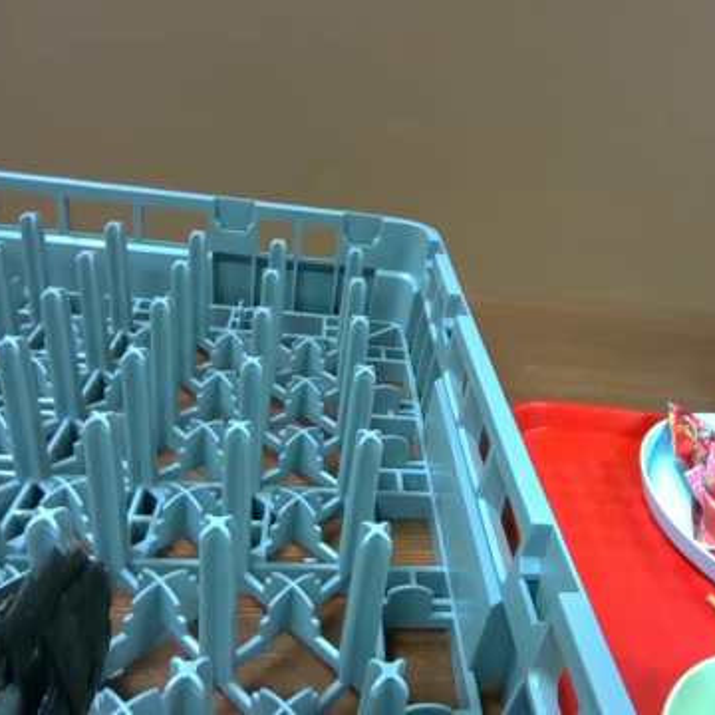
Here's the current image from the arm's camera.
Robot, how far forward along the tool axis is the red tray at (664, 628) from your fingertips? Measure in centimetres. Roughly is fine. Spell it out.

fifteen centimetres

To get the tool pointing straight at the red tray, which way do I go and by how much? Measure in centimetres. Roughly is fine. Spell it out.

twelve centimetres right, eighteen centimetres down

